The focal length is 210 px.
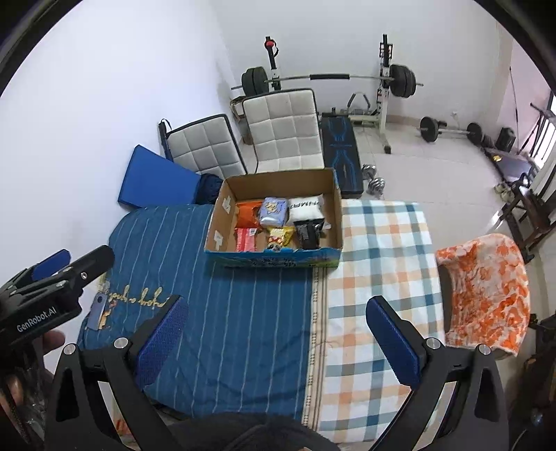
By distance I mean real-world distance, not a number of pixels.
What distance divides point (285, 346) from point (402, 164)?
5.698ft

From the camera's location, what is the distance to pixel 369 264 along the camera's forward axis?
0.502 metres

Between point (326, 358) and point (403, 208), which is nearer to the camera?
point (326, 358)

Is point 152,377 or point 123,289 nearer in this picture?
point 152,377

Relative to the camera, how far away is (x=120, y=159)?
0.673 metres

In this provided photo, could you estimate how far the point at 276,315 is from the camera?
0.483 metres

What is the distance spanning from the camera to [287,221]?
0.578 m

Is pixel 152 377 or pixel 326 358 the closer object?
pixel 152 377

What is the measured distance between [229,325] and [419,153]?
204.5cm

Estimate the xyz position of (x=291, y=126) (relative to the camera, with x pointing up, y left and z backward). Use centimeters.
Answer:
(56.2, -6.1, -101.5)

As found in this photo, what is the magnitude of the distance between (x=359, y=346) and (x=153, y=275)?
0.610 m

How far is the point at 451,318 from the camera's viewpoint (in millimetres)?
513

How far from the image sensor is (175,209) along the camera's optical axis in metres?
0.696

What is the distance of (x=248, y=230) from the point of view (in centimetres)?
60.0

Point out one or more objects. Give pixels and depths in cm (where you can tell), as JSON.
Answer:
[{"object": "checked cloth", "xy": [382, 250], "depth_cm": 51.3}, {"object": "orange-draped chair", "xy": [486, 288]}, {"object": "cardboard box", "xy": [217, 222], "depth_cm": 53.0}]

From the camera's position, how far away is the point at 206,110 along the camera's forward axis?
53.07 inches

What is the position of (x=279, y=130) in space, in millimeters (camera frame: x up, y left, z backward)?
(554, -3, -1041)

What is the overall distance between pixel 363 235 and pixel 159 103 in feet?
3.806
